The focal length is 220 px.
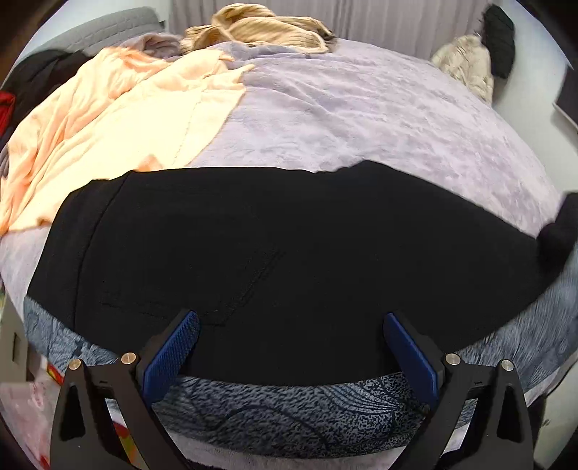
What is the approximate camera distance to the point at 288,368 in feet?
0.327

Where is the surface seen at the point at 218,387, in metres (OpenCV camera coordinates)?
(-0.036, 0.070, 0.091)

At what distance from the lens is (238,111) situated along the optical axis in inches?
10.52

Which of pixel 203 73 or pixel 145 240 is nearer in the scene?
pixel 145 240

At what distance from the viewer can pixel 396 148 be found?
22.9cm

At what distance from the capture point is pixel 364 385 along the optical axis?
95mm

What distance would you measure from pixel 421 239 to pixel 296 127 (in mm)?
196

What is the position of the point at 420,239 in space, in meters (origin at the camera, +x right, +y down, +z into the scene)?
(0.094, -0.005, 0.141)

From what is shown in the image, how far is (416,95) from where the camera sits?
354mm

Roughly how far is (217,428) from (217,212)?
0.129 metres

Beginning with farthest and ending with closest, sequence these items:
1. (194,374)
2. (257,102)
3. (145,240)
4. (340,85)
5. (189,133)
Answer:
(340,85)
(257,102)
(189,133)
(145,240)
(194,374)

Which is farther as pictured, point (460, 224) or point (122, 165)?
point (122, 165)

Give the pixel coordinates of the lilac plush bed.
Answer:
(361, 116)

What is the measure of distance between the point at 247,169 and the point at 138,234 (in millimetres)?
95

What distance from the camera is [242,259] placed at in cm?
12.7

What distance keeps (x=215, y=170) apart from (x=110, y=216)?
0.301 ft

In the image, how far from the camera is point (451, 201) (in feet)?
0.530

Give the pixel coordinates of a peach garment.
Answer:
(108, 119)

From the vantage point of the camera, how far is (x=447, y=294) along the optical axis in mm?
121
